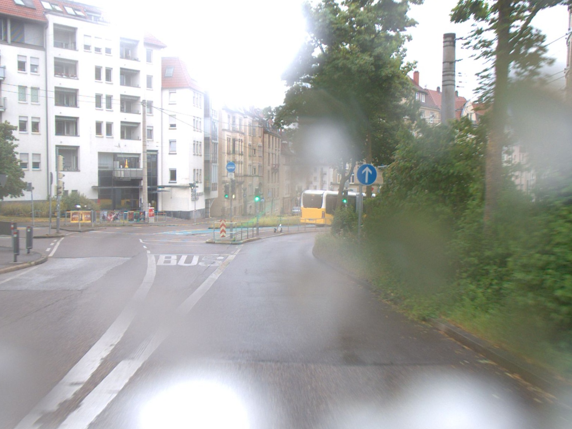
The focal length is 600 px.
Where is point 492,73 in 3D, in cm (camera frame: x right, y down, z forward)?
(303, -198, 899)

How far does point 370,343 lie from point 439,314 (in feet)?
6.60

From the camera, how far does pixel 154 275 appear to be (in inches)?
612

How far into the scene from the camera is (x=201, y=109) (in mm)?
74536

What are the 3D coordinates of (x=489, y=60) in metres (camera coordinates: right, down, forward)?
(2.98, -2.15, 8.93)

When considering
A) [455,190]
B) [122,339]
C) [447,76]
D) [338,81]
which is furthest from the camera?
[447,76]

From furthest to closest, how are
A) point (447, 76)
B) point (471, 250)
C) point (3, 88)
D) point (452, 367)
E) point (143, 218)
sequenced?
point (3, 88) > point (143, 218) > point (447, 76) > point (471, 250) > point (452, 367)

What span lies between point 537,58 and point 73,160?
60.1m

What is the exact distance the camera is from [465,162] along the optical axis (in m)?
10.5

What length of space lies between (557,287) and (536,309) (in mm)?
688

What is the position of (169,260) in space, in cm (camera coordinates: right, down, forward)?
(-388, 146, 1998)

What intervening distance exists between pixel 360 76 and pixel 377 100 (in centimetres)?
288

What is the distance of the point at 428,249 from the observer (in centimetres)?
1172

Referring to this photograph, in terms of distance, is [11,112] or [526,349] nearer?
[526,349]

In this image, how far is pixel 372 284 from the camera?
13277mm

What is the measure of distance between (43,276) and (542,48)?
41.0ft

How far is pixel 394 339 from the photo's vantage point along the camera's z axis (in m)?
7.71

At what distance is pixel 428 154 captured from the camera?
10.9m

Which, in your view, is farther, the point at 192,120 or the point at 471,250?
the point at 192,120

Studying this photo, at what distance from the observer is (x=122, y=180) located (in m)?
65.1

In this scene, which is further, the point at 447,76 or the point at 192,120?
the point at 192,120

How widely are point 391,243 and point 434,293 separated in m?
4.21

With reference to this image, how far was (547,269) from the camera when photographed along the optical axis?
20.0ft
